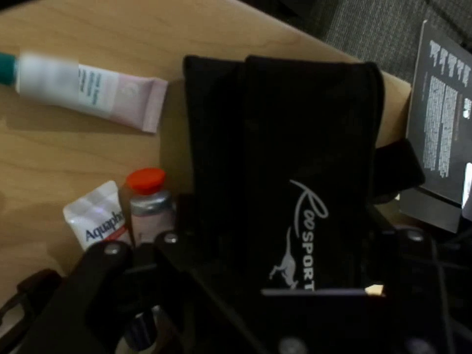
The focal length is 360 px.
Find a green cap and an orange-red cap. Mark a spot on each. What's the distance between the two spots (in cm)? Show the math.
Green cap: at (2, 68), depth ≈ 13.0 cm
Orange-red cap: at (146, 180), depth ≈ 16.2 cm
Difference across the image ≈ 6.1 cm
Depth difference = 16.2 - 13.0 = 3.2 cm
Distance = √(difference across the image² + depth difference²) = √(6.1² + 3.2²) = 6.9 cm
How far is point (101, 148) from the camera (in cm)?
16.3
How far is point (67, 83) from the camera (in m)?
0.140
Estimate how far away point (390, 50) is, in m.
1.183
